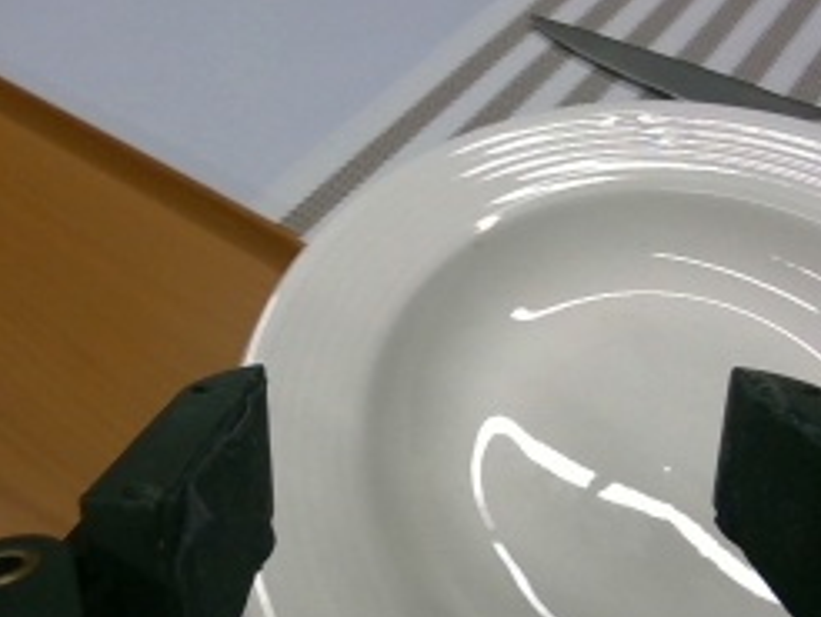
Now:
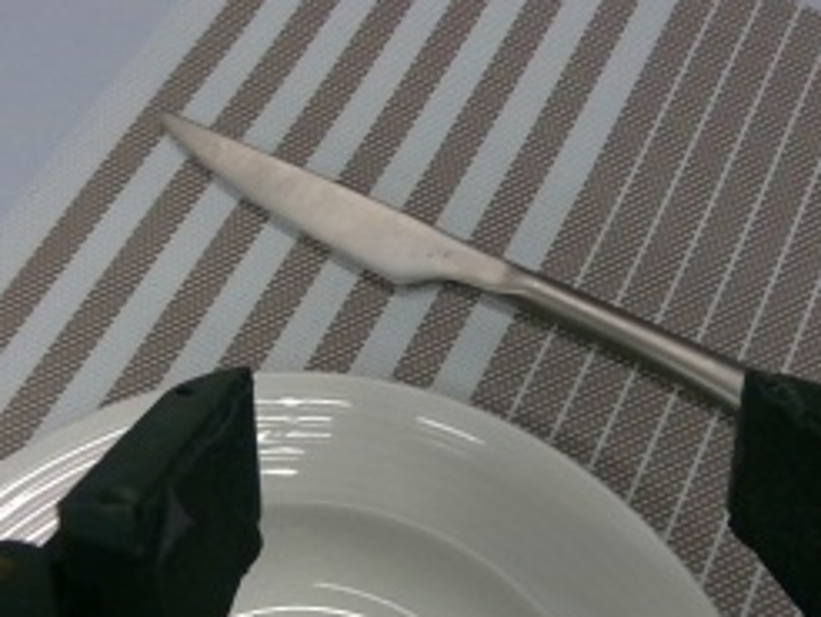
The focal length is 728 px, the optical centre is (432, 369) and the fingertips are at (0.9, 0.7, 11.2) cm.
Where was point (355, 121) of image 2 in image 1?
[681, 31]
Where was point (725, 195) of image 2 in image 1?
out of view
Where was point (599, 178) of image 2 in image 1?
out of view
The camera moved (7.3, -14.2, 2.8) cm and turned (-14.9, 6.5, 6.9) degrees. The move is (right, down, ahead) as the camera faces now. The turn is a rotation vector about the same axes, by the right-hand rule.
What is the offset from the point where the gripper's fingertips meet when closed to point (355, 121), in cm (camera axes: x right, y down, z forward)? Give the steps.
In image 1: (681, 31)
Lens distortion: small
Corrected for the turn = (681, 31) rotated by (14.9, -6.5, -6.9) degrees = (567, -250)
Shift in y = -250 − 121 = -371 px
Pixels from centre = -250 − 369 = -619 px
Depth = (focal length × move down − pixels from centre × move ahead) / shift = (728 × (-14.2) − (-619) × 2.8) / (-371) = (-10337.6 − (-1733.2)) / (-371) = -8604.4 / (-371) = 23.2 cm
Right of the camera = (x − centre x) × depth / focal length = (355 − 432) × 23.2 / 728 = -2.5 cm
Down from the camera = (y − centre y) × depth / focal length = (121 − 369) × 23.2 / 728 = -7.9 cm
From the fingertips = (right, down, depth) − fingertips = (-2.5, -7.9, 23.2) − (0.9, 0.7, 11.2) = (-3.4, -8.6, 12.0) cm
Would the fingertips close on that exact spot? no
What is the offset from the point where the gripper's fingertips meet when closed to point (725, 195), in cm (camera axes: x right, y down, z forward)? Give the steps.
In image 1: out of view, so can't triangulate
Estimated depth ≈ 22.2 cm
Right of the camera = (x − centre x) × depth / focal length = (725 − 432) × 22.2 / 728 = 8.9 cm
Down from the camera = (y − centre y) × depth / focal length = (195 − 369) × 22.2 / 728 = -5.3 cm
From the fingertips = (right, down, depth) − fingertips = (8.9, -5.3, 22.2) − (0.9, 0.7, 11.2) = (8.0, -6.0, 11.0) cm
Would the fingertips close on that exact spot? no
